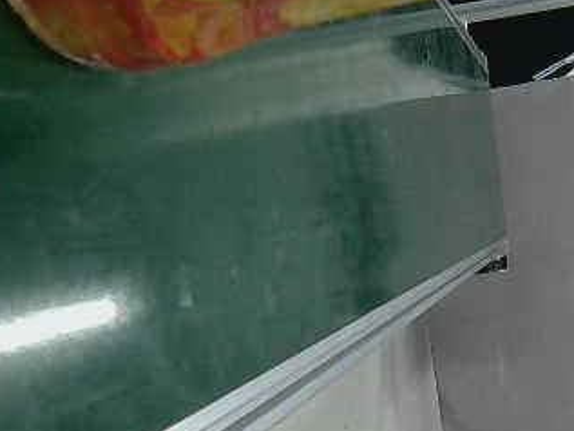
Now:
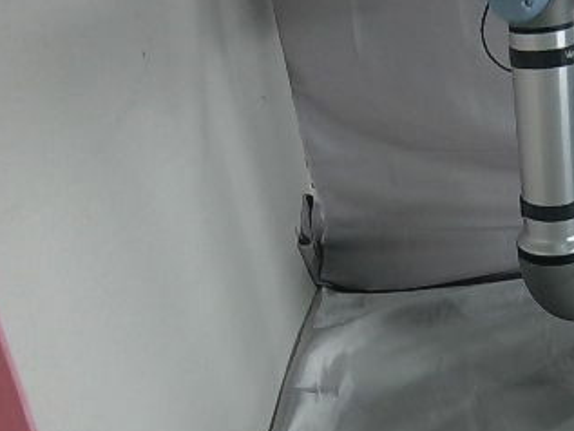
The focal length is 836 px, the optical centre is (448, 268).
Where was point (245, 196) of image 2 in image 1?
out of view
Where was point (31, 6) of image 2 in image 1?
[285, 418]
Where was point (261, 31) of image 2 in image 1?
[422, 371]
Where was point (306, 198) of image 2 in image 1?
out of view
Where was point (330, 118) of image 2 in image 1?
out of view
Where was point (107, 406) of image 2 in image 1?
out of view
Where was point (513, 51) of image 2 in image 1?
out of view
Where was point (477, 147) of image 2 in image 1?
out of view
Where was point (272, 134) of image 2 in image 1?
out of view
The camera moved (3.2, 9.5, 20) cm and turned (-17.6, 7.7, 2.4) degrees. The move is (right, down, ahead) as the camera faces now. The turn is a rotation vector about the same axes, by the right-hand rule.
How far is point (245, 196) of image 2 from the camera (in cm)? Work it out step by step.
Same point in image 1: out of view, so can't triangulate
Depth by eye ≈ 107.8 cm
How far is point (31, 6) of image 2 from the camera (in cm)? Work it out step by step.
Same point in image 1: (285, 418)
Lens distortion: small
Corrected for the turn = (285, 418) rotated by (17.6, -7.7, -2.4) degrees = (167, 169)
Parallax in y = 169 - 6 = 163 px
Pixels from centre = 169 - 268 = -99 px
Depth = (focal length · move down - pixels from centre · move ahead) / parallax = (836 · 9.5 - (-99) · 20) / 163 = (7942 - (-1980)) / 163 = 9922 / 163 = 60.9 cm
